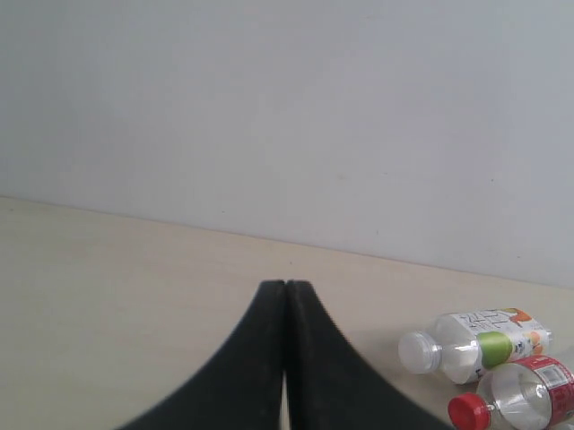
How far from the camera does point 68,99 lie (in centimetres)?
62.8

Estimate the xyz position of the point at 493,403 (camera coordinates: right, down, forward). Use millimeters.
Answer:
(177, 178, 380)

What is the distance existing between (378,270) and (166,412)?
65.7 cm

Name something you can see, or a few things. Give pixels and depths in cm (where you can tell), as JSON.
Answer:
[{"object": "clear fruit-print bottle", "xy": [475, 340]}, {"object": "table", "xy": [108, 288], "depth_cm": 51.4}]

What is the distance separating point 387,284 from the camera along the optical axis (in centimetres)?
65.6

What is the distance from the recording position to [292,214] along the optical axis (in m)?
0.708

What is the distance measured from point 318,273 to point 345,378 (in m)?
0.579

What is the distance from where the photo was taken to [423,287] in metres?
0.670

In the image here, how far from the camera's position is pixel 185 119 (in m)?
0.644

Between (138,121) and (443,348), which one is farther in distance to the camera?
(138,121)

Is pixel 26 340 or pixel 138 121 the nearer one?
pixel 26 340

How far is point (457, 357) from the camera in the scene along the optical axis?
0.447m

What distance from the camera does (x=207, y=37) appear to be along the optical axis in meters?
0.603

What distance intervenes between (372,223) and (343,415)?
2.209ft

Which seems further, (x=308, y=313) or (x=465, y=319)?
(x=465, y=319)

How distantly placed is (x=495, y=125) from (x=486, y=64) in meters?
0.094

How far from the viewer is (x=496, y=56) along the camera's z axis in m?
0.628

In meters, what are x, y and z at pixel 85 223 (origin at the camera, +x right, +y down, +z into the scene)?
(-0.293, 0.042, 0.652)
